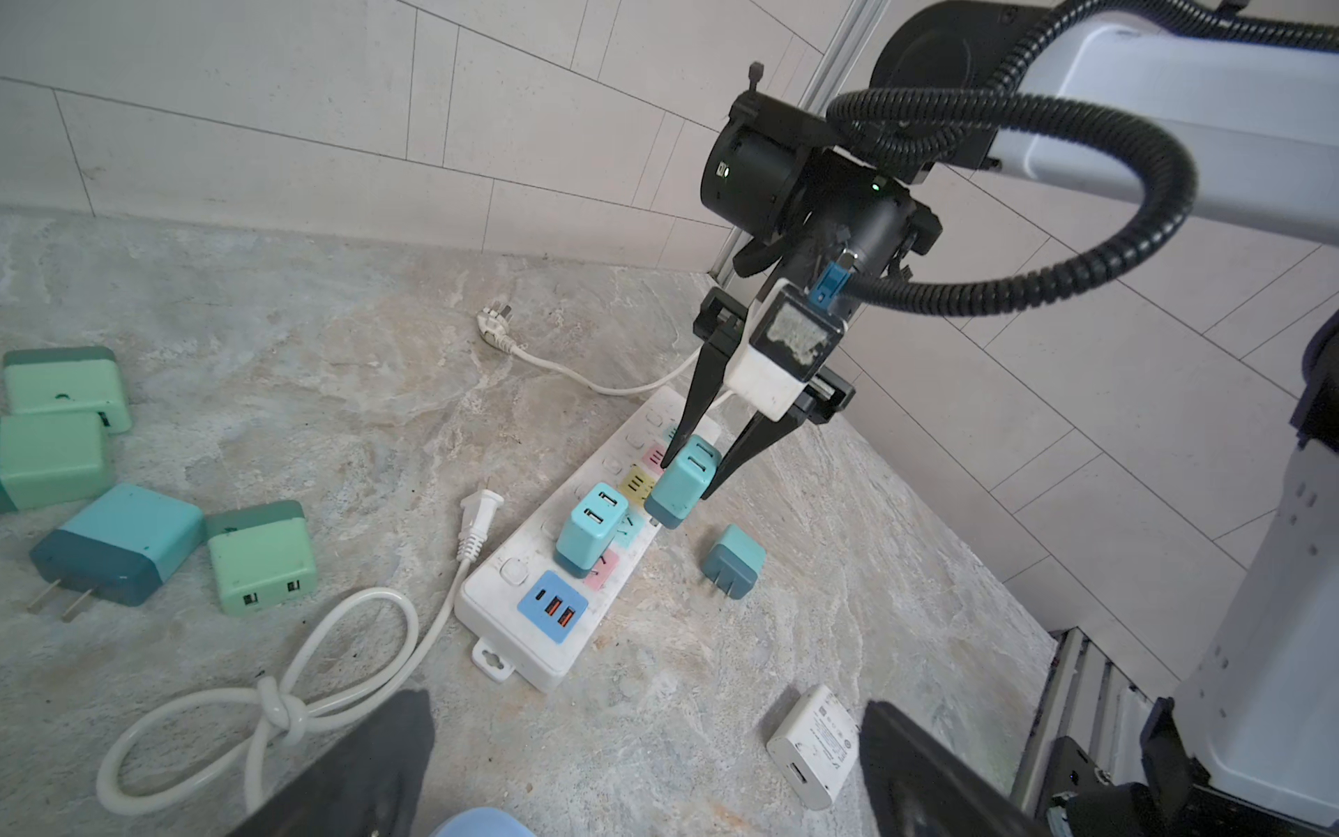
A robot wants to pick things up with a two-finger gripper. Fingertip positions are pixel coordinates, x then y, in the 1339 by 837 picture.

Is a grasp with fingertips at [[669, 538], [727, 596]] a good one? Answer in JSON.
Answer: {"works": false, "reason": "finger_hits_object"}

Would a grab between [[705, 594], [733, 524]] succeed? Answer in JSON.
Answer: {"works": true}

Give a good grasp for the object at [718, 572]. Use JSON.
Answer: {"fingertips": [[701, 538], [759, 590]]}

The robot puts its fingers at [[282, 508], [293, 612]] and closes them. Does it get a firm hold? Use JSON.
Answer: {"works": true}

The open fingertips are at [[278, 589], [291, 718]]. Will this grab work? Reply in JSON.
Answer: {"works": false, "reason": "finger_hits_object"}

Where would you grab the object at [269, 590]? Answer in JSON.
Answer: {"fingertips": [[186, 584], [332, 546]]}

